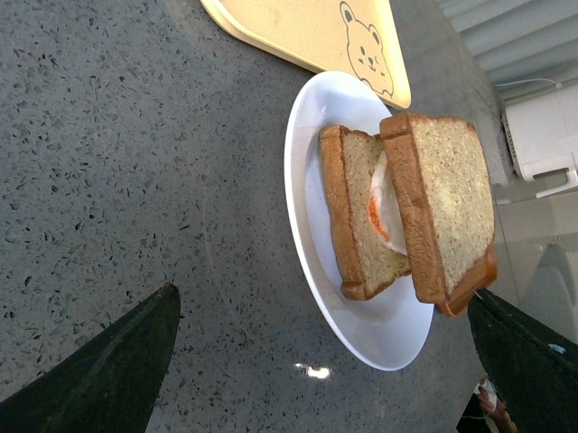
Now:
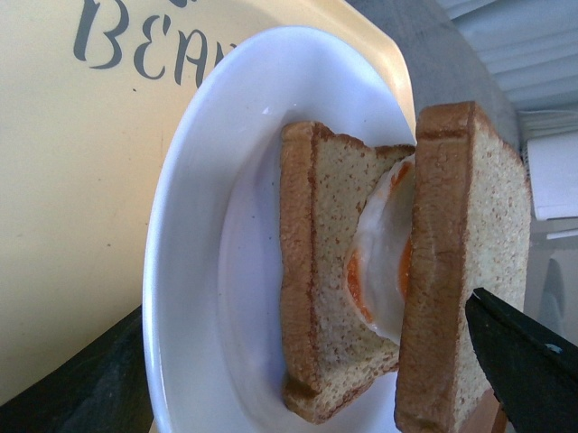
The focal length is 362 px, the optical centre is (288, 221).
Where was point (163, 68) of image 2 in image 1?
out of view
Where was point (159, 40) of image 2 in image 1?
out of view
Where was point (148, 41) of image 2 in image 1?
out of view
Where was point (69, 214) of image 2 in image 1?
out of view
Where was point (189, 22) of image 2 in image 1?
out of view
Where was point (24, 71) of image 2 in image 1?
out of view
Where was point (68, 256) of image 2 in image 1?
out of view
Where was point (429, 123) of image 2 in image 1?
moved
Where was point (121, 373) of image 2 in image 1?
on the gripper
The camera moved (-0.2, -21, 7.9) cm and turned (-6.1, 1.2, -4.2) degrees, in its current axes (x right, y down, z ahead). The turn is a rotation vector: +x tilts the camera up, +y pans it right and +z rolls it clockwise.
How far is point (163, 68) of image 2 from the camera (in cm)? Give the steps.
Same point in image 1: out of view, so can't triangulate
Estimated depth: about 12.2 cm
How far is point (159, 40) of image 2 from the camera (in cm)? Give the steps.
Same point in image 1: out of view, so can't triangulate
Estimated depth: about 12.1 cm
